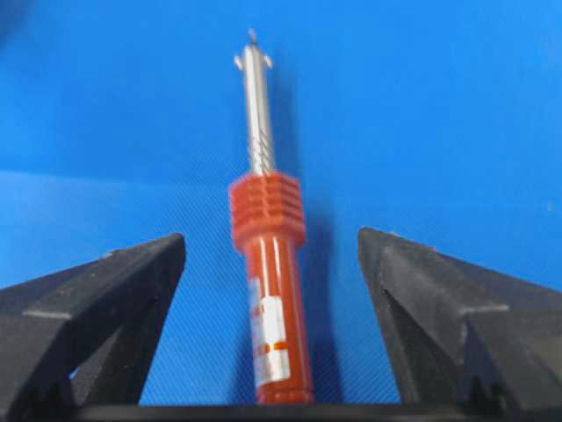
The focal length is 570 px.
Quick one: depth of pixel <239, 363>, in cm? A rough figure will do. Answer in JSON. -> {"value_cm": 18}
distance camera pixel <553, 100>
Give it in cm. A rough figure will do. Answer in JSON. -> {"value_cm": 23}
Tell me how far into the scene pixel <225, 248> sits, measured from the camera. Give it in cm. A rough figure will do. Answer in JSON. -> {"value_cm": 20}
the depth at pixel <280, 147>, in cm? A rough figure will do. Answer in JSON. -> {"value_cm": 23}
